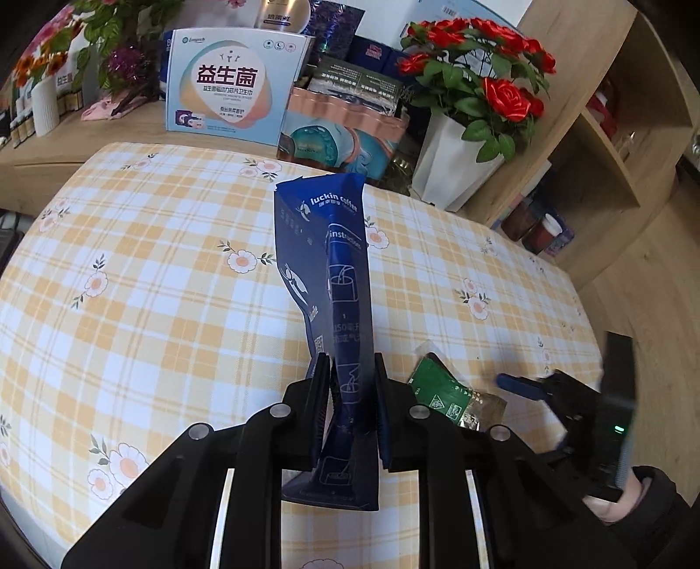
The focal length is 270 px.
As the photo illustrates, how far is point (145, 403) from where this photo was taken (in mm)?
155

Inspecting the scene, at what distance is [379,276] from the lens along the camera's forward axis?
31.8cm

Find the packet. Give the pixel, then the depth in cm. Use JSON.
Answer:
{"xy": [451, 398], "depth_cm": 22.6}

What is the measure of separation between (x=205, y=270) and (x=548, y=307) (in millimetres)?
599

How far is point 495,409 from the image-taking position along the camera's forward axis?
23.3cm

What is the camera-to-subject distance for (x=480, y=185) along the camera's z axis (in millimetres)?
468

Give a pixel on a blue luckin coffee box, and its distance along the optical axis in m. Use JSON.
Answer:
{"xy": [330, 280], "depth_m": 0.095}

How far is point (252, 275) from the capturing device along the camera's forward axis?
0.259 metres

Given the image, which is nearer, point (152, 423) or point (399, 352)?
point (152, 423)

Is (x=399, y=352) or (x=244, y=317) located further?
(x=399, y=352)

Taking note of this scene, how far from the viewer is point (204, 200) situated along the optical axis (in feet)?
0.957

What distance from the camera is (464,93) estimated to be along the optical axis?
304 mm

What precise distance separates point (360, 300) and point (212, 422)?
0.164 meters

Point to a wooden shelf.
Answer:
(610, 155)

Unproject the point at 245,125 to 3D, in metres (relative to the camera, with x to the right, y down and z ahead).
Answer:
(-0.199, -0.319, 0.421)

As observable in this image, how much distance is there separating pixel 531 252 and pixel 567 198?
0.306 meters

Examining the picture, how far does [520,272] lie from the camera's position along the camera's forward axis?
0.471 metres

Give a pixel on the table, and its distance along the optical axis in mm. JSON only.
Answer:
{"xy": [131, 307], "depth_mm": 191}

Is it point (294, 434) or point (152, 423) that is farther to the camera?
point (152, 423)

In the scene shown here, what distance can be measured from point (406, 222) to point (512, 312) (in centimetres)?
23.0

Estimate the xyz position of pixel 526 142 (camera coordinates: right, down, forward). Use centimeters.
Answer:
(34.8, -28.9, 38.1)
